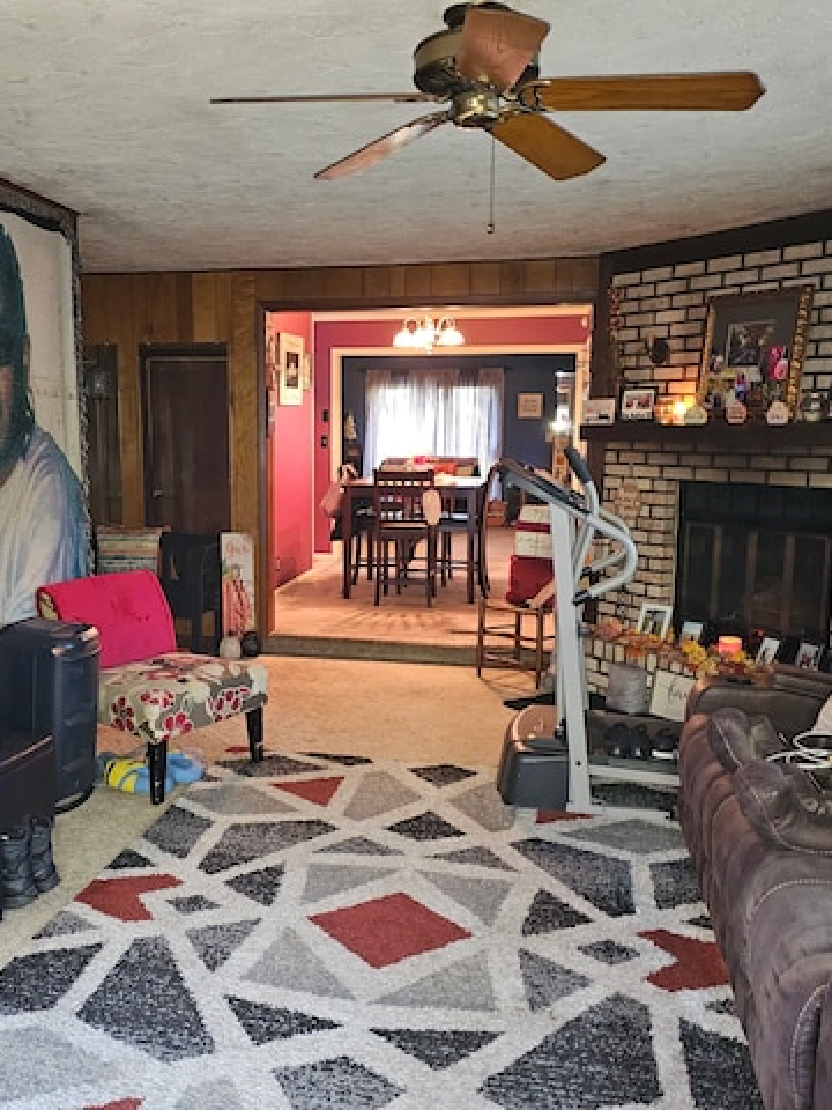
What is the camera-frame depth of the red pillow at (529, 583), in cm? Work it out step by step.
Edge pixels: (525, 556), (525, 606)
Actual span across the view ≈ 27.7 cm
Span in pixels = 606 − 556 = 50 px
Focal length ≈ 960 px
Distance from the camera = focal length × actual span ÷ span in pixels = 960 × 27.7 ÷ 50 = 531.8 cm
